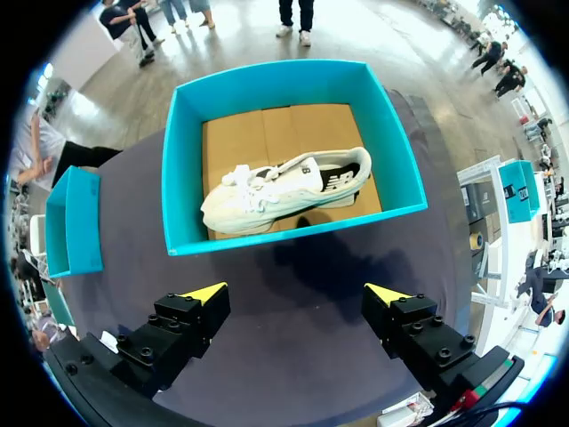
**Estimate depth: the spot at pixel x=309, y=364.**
32.5 cm

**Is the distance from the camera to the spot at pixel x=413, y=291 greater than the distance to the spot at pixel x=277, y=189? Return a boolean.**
True

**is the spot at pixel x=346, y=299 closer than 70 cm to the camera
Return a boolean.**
True

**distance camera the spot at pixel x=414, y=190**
24.6 cm

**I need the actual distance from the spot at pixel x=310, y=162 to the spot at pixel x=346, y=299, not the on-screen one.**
27.0 cm

